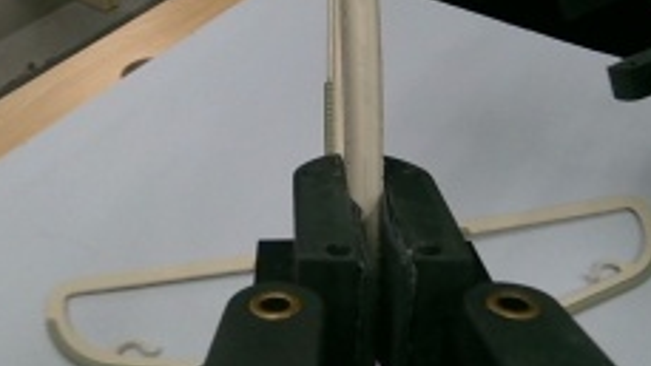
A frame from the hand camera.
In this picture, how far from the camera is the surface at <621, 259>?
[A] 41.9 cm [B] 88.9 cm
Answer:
[A]
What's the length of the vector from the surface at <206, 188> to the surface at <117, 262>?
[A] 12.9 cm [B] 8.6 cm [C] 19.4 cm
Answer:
[B]
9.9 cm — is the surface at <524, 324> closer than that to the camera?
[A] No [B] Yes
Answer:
[B]
